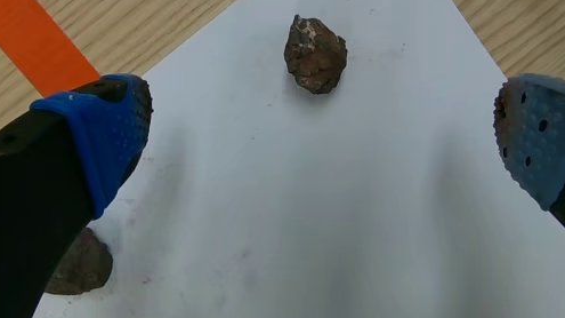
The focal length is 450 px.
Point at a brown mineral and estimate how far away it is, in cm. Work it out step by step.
Position in the image: (315, 54)
Opposite edges: (300, 85), (326, 26)
Size in the image = √((326 - 300)² + (85 - 26)²) = 64 px
Real size ≈ 2.1 cm
Depth = focal length × real size / size in the image = 450 × 2.1 / 64 = 14.8 cm
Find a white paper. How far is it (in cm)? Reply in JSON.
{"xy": [373, 215], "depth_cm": 17.0}
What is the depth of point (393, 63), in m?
0.17
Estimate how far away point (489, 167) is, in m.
0.17
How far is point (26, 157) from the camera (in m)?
0.07
